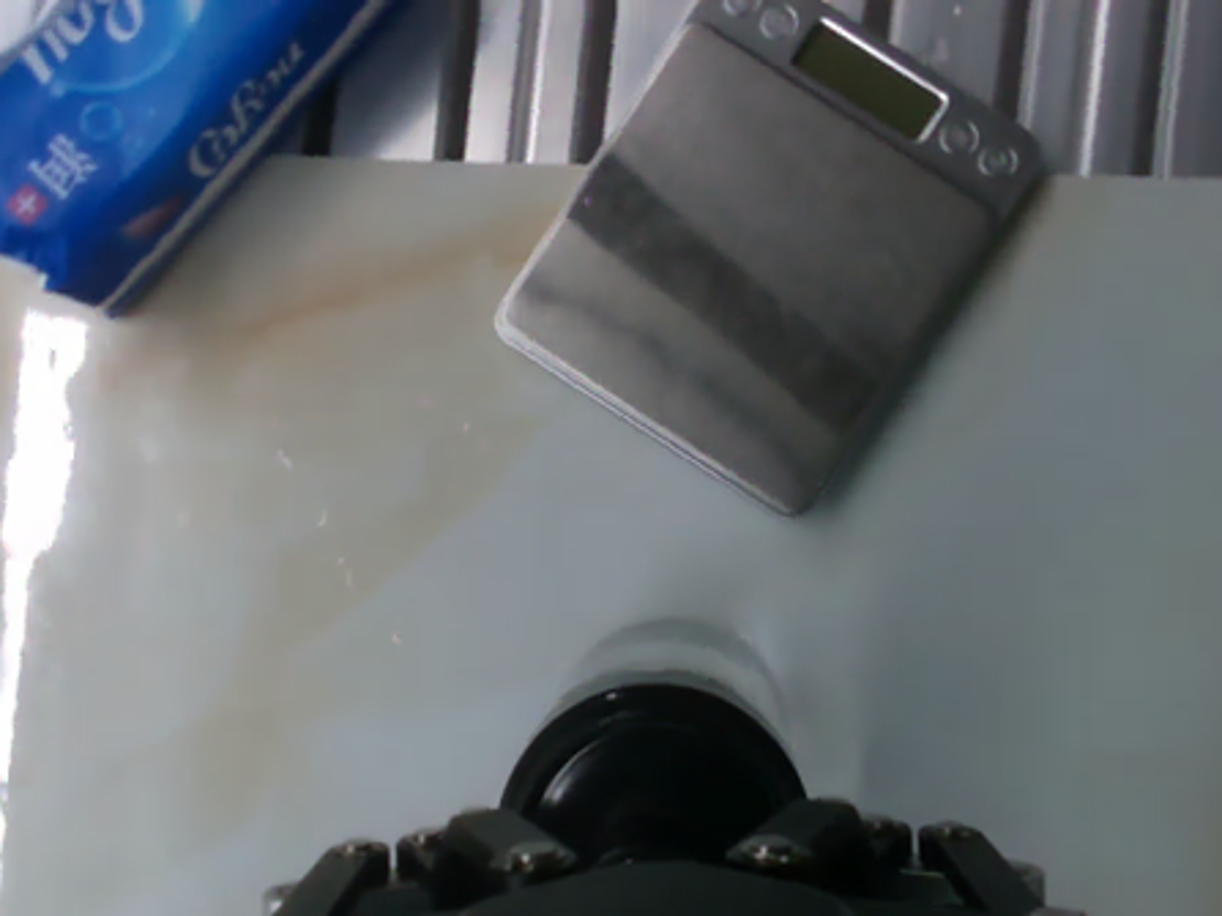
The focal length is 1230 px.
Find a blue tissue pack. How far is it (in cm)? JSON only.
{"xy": [91, 124], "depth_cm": 31.8}
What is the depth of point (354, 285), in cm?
35.9
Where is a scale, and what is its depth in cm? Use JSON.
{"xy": [777, 261], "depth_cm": 34.0}
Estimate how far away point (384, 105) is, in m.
0.36
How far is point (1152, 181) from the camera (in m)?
0.35
